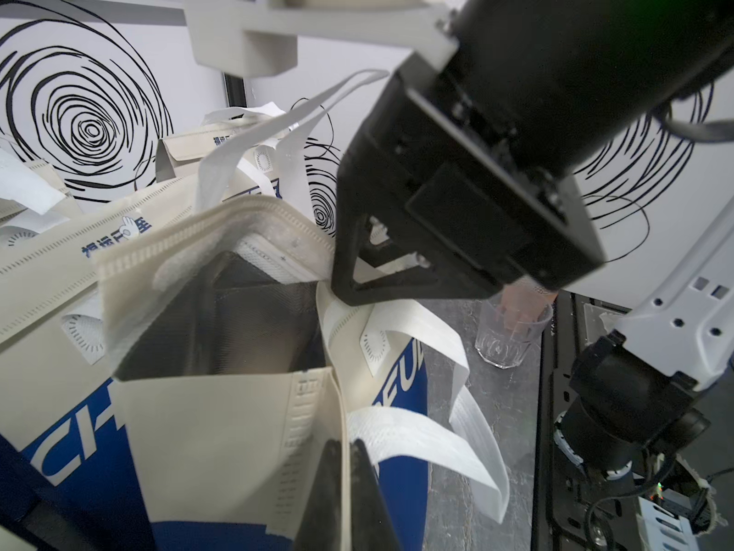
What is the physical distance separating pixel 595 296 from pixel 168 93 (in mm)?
892

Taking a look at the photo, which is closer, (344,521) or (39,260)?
(344,521)

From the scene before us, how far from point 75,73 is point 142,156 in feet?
0.482

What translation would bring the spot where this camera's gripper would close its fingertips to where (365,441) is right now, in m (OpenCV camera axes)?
(0.007, 0.007, 0.021)

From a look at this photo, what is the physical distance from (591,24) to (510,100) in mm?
18

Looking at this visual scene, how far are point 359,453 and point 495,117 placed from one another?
92 millimetres

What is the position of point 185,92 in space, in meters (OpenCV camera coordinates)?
(-0.383, -0.358, 0.619)

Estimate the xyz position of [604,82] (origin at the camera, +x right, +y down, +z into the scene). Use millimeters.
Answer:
(53, -40, 74)

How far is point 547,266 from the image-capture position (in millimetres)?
80

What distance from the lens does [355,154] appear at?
0.298 feet

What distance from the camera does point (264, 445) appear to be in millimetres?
107

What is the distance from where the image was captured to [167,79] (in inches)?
22.84

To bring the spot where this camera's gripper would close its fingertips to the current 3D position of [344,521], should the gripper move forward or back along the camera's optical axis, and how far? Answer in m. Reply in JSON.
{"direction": "back", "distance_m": 0.031}

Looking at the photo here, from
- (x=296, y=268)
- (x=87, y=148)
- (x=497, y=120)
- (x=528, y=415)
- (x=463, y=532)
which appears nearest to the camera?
(x=497, y=120)

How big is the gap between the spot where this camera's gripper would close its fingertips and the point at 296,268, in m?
0.079

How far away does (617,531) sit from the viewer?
11.85 inches

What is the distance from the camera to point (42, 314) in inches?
6.18

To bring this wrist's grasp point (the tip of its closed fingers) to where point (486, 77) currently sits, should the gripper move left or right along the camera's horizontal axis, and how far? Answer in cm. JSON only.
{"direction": "right", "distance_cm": 3.8}

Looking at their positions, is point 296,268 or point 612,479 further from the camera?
point 612,479

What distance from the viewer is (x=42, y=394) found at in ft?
0.512

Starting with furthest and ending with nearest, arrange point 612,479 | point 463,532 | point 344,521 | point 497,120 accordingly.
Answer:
point 612,479 → point 463,532 → point 497,120 → point 344,521

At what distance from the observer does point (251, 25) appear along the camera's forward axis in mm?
92

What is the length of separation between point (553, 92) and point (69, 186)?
690 millimetres

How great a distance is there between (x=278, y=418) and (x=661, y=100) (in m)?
0.131

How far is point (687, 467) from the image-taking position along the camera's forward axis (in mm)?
359

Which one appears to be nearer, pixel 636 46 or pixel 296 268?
pixel 636 46

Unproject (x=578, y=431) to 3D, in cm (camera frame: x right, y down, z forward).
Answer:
(21.8, 15.3, 33.7)
